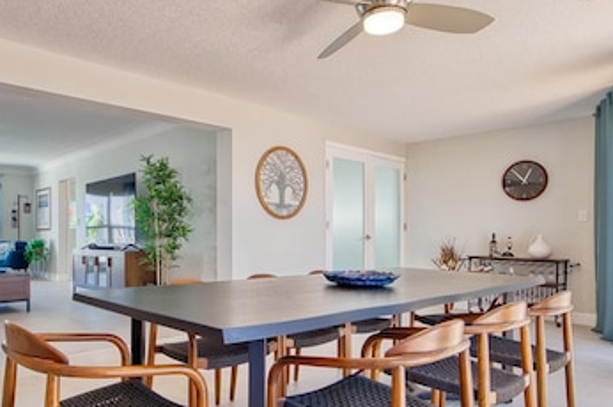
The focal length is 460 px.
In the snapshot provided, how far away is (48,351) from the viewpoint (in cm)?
113

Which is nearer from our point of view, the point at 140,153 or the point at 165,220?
the point at 165,220

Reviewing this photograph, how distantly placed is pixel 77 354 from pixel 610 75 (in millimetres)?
4995

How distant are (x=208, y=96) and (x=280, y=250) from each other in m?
1.79

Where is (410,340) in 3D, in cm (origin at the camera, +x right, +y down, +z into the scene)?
(28, 39, 132)

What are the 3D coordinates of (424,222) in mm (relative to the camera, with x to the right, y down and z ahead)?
(1635, 292, 6918)

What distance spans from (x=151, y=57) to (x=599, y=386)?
3860 mm

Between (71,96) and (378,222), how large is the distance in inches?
174

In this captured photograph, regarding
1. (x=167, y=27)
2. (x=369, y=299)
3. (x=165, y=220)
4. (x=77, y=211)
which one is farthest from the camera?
(x=77, y=211)

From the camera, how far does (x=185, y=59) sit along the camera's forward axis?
136 inches

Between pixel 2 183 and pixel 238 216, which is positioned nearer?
pixel 238 216

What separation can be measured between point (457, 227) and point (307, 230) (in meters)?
2.42

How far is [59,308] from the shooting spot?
17.9ft

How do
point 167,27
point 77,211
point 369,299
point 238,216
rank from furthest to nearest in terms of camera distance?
point 77,211
point 238,216
point 167,27
point 369,299

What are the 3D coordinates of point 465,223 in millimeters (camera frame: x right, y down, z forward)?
(2076, 300, 6552)

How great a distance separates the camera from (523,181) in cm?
607

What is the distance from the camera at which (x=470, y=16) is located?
2276 millimetres

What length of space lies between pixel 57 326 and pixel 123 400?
11.7ft

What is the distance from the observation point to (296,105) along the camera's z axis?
15.8 feet

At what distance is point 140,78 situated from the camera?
3.75 m

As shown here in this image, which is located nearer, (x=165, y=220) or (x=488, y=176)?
(x=165, y=220)

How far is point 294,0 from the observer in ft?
8.71

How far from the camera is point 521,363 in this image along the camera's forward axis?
6.96 feet
